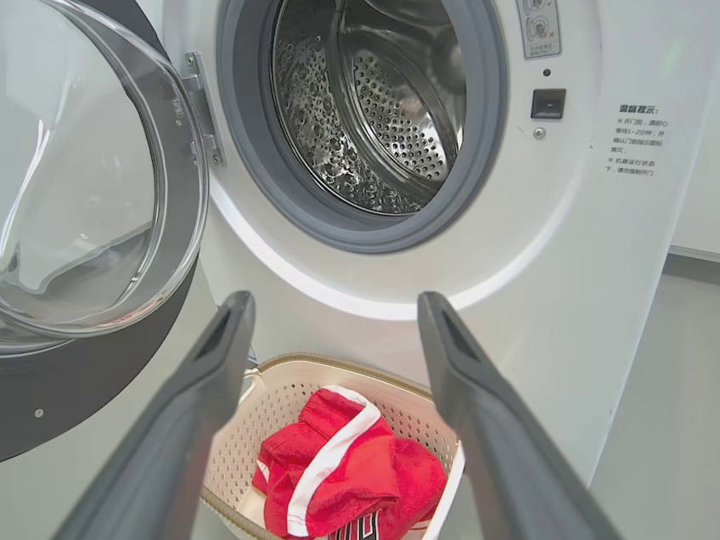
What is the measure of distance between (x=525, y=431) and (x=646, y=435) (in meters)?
0.647

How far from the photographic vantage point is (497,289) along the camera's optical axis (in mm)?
383

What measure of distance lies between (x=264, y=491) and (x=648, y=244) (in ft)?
1.594

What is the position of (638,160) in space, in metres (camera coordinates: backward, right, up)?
(-0.279, 0.174, 0.069)

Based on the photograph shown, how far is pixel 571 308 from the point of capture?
355 millimetres

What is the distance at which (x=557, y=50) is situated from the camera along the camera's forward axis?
0.925 feet

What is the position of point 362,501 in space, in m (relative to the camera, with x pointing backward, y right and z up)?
(-0.402, 0.001, -0.221)

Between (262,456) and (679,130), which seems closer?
(679,130)

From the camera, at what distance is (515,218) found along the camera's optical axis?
35.7 cm

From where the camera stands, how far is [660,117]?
0.856 feet

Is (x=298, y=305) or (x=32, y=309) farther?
(x=298, y=305)

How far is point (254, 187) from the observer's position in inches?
19.77

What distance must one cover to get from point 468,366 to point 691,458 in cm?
64.6

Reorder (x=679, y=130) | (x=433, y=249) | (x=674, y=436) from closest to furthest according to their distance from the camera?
1. (x=679, y=130)
2. (x=433, y=249)
3. (x=674, y=436)

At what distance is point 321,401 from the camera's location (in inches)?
20.82

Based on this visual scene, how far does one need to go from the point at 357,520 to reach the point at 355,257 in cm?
27.1

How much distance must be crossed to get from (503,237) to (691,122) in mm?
149

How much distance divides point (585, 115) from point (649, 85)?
40 millimetres

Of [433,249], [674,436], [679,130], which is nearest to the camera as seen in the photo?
[679,130]

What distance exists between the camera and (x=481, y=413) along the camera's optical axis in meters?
0.073

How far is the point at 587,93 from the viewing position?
0.282 m

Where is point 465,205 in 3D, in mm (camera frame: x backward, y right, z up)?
(-377, 90, 57)
